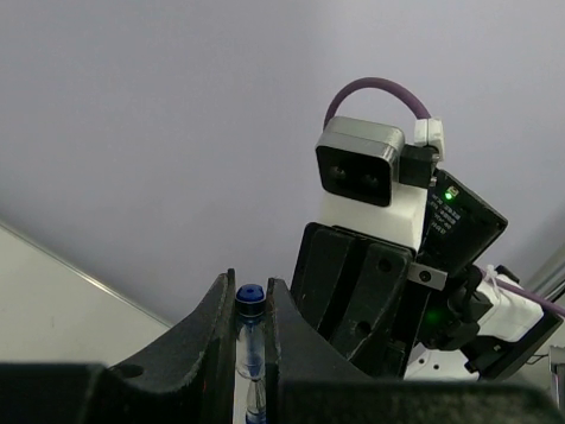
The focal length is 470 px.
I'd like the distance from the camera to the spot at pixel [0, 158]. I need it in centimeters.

Estimated at 75.4cm.

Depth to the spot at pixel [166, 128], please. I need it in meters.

I'd say 0.737m.

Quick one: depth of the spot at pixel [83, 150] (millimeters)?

About 749mm.

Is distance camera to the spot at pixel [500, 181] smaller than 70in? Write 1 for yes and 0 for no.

1

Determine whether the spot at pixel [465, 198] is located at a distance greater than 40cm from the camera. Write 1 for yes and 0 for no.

0

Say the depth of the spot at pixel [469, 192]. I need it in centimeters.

About 29.8cm.

